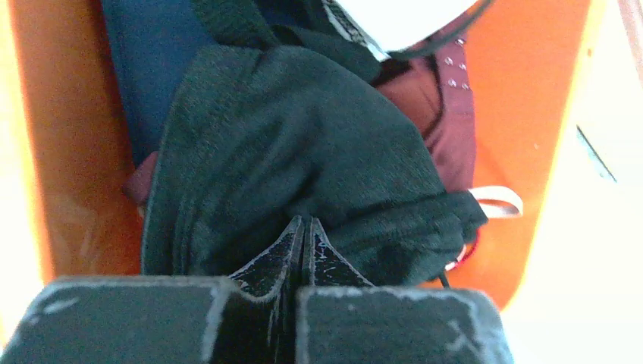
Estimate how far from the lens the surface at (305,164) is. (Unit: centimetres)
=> 14.0cm.
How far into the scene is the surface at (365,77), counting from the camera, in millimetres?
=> 153mm.
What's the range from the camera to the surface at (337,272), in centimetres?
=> 8.3cm.
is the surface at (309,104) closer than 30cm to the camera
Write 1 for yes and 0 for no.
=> 1
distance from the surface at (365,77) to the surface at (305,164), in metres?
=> 0.051m.
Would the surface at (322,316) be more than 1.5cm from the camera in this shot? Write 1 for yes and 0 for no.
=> 1
